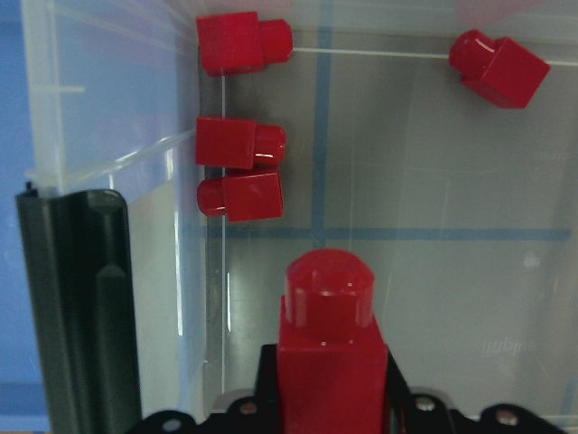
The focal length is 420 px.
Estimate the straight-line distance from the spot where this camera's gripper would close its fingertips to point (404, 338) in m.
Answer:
0.213

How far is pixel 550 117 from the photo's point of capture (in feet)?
1.005

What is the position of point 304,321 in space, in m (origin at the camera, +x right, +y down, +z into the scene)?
(0.004, 0.030, 0.122)

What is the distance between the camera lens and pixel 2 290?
32.7 centimetres

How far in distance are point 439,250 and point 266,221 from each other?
13.8 cm

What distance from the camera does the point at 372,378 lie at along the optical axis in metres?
0.118

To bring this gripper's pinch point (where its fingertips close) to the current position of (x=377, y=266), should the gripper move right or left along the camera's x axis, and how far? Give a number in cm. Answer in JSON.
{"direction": "right", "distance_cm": 5.6}

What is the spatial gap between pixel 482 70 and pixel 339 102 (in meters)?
0.094

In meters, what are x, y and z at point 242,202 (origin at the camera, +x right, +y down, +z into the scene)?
(-0.032, -0.010, 0.276)

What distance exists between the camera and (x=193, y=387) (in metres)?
0.325

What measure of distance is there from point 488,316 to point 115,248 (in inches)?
12.28

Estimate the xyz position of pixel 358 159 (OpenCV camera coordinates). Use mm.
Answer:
(49, -44, 308)

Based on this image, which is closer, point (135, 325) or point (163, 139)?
point (135, 325)

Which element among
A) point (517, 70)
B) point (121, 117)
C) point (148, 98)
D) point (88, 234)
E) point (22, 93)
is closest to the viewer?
point (88, 234)

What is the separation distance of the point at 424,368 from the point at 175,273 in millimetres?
234

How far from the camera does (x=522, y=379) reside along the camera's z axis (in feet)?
1.210

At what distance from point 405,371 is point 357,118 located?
0.218 metres

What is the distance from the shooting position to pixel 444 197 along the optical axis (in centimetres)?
32.0

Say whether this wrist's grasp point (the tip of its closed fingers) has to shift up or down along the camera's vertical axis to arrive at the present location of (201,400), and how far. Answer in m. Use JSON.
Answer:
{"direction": "down", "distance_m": 0.097}

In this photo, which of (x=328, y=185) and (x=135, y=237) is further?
(x=328, y=185)

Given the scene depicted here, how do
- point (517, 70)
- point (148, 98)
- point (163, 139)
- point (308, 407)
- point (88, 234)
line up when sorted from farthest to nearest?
point (517, 70), point (163, 139), point (148, 98), point (88, 234), point (308, 407)

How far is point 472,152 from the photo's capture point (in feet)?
1.019

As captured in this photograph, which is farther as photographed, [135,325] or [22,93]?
[22,93]

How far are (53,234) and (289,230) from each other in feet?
0.655

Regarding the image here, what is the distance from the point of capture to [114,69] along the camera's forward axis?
167mm

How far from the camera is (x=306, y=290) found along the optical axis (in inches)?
4.73

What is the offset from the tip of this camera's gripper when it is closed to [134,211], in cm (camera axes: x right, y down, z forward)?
(-8.5, -6.1, 3.4)
